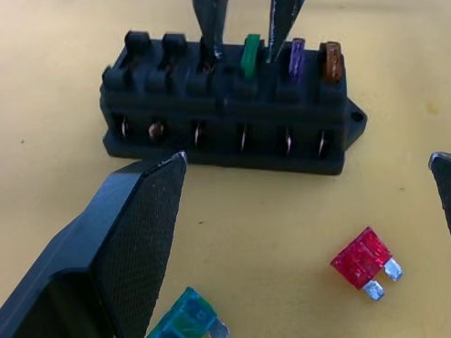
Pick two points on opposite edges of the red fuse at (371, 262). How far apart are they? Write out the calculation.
True span ~ 1.6 cm
Edge pixels: (351, 283), (386, 249)
Apparent span = sqrt((386 - 351)**2 + (283 - 249)**2) = 49 px
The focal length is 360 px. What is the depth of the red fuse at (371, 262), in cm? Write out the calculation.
Distance = focal length * true span / apparent span = 360 * 1.6 / 49 = 11.8 cm
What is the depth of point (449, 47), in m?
0.193
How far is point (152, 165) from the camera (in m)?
0.083
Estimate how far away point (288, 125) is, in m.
0.136
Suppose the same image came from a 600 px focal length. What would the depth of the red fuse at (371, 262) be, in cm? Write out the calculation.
Distance = focal length * true span / apparent span = 600 * 1.6 / 49 = 19.6 cm
